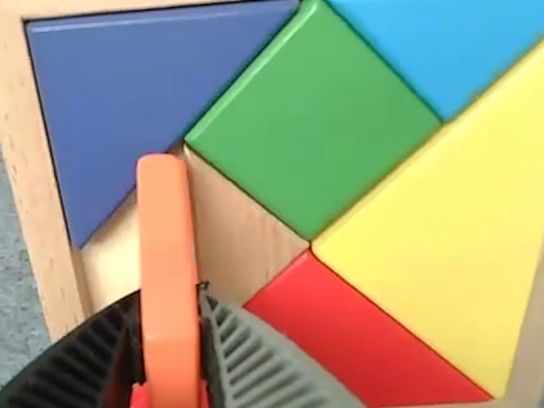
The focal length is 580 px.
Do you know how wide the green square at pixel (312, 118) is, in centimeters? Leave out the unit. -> 3.5
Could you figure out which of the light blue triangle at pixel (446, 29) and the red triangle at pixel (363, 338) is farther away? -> red triangle
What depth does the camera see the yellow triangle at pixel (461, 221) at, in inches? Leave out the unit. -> 4.7
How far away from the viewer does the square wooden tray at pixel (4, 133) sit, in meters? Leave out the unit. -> 0.114
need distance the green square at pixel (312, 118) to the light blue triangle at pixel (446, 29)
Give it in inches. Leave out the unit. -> 1.1
